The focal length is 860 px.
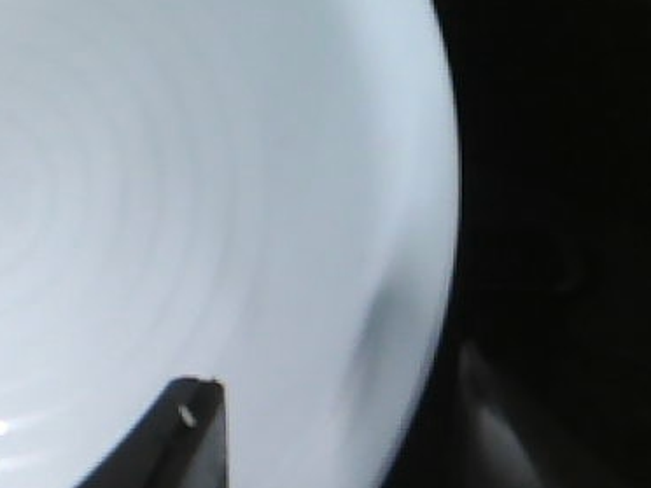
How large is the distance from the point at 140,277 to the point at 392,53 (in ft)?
0.21

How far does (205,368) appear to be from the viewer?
159 millimetres

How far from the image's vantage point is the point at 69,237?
16.7 cm

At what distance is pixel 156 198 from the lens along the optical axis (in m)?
0.16

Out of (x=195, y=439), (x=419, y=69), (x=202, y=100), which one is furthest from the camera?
(x=202, y=100)

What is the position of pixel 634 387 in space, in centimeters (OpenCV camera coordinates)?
(5.3, 2.4, 14.9)

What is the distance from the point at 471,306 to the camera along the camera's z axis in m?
0.15

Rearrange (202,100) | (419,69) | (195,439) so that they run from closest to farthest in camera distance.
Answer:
(195,439) → (419,69) → (202,100)

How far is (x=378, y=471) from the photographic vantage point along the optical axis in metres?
0.14

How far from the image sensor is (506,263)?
155mm

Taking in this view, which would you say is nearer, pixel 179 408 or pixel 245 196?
pixel 179 408

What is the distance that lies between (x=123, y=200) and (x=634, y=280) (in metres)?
0.10

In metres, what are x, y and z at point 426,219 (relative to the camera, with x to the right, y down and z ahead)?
(0.016, -0.004, 0.141)

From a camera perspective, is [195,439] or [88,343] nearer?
[195,439]

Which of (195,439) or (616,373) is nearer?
(195,439)

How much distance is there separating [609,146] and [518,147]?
16 millimetres

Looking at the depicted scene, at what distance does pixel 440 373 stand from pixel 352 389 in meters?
0.02

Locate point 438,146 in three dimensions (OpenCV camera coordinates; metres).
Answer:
(0.018, -0.016, 0.140)

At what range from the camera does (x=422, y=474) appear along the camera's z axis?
0.508 ft

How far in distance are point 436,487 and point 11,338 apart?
0.280 ft

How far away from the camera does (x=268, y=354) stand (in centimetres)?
15.4

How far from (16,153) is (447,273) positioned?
89 millimetres

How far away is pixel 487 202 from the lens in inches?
6.14
